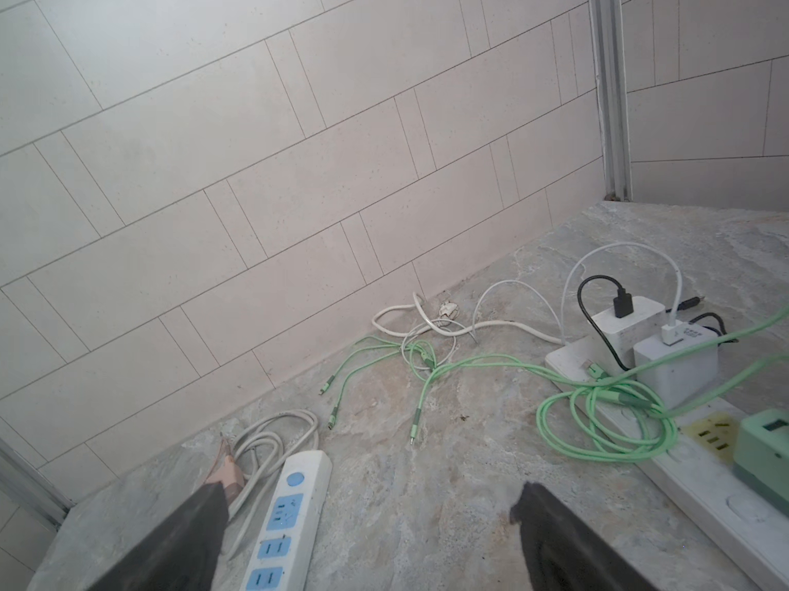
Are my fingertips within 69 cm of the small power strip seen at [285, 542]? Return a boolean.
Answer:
true
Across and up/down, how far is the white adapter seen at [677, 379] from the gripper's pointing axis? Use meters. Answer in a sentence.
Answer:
In the gripper frame, pointing the fingers straight at the white adapter seen at [677, 379] calls for a shift of 0.251 m to the right and 0.097 m down.
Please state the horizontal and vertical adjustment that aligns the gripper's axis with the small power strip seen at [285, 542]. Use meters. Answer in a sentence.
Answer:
In the end effector's frame, pointing the fingers straight at the small power strip seen at [285, 542] calls for a shift of 0.079 m to the left and 0.242 m down.
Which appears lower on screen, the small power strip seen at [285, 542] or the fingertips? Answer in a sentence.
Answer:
The small power strip seen at [285, 542] is lower in the image.
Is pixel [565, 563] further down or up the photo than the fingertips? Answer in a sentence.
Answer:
Pixel [565, 563] is further down in the photo.
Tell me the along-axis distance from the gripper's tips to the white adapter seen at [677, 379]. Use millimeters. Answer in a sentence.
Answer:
In the gripper's forward direction, the gap from the tips to the white adapter seen at [677, 379] measures 162 mm.
